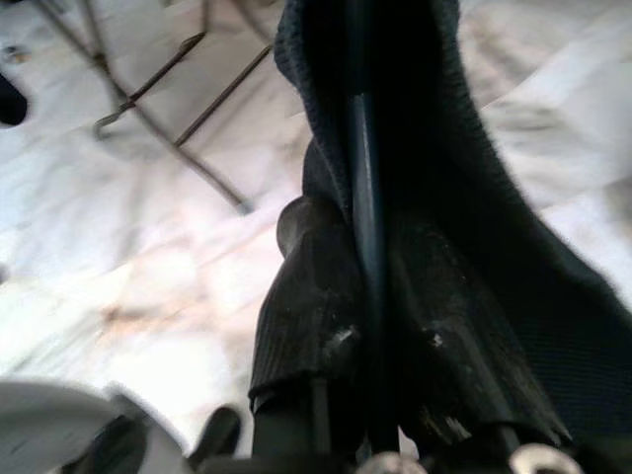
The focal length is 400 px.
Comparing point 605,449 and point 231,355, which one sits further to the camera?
point 231,355

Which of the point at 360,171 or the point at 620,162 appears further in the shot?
the point at 620,162

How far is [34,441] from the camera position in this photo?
0.31 m

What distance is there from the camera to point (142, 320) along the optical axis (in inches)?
34.64

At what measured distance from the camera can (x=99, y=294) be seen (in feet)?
3.12

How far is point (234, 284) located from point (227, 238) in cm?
13.3

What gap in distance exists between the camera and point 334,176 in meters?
0.07

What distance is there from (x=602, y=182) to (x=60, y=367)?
1244 millimetres

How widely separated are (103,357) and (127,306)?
11.9 cm

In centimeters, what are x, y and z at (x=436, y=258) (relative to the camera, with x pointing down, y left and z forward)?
(0.4, -1.9, 6.2)

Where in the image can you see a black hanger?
[358, 148]

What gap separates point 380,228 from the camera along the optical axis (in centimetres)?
6.8

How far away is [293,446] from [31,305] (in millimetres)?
1171

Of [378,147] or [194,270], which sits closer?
[378,147]

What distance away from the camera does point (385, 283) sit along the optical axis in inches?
2.52

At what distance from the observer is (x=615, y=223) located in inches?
31.70

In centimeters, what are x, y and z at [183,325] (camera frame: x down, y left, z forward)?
(20.0, 28.4, 85.1)

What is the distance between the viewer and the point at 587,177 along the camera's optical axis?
0.86 metres
